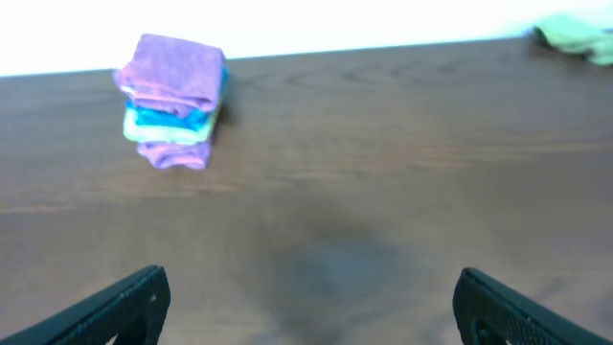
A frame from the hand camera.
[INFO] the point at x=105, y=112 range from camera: 54.0cm.
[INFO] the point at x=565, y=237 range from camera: 38.3cm.
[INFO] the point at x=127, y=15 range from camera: 58.0cm.
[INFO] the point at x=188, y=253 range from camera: 37.3cm.
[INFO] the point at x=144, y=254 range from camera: 37.2cm.
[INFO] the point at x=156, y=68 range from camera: 40.7cm.
